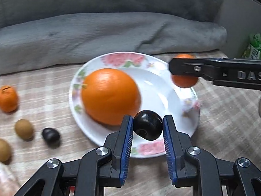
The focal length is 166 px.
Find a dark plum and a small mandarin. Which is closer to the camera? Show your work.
Dark plum: at (148, 123), depth ~ 11.9 cm
Small mandarin: at (7, 99), depth ~ 15.7 cm
Compare the depths: 11.9 < 15.7
Answer: dark plum
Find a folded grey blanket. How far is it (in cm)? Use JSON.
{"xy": [87, 1], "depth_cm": 26.2}
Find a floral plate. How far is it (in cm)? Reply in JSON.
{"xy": [177, 99], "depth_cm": 24.9}
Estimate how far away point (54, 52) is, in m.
0.240
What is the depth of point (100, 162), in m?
0.073
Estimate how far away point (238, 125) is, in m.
0.259
